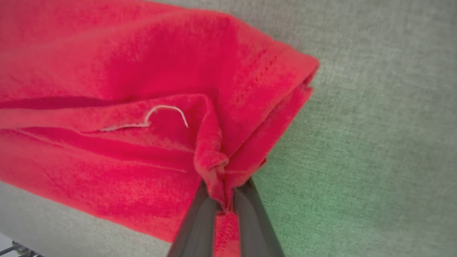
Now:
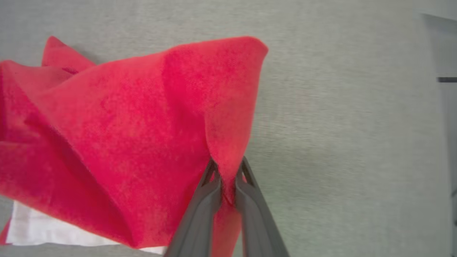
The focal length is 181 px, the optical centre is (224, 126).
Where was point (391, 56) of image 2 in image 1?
out of view
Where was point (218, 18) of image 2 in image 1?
out of view
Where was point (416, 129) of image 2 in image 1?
out of view
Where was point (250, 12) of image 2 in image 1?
out of view
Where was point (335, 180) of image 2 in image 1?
out of view
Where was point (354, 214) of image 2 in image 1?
out of view
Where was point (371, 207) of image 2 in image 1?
out of view
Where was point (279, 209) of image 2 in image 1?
out of view
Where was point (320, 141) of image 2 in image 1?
out of view
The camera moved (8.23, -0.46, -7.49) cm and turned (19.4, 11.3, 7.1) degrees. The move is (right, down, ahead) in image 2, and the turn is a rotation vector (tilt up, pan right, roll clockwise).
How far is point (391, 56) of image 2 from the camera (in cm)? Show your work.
Match in image 1: out of view, so can't triangulate
Depth ≈ 20.6 cm
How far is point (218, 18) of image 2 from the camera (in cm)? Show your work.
Match in image 1: out of view, so can't triangulate
Depth ≈ 20.0 cm
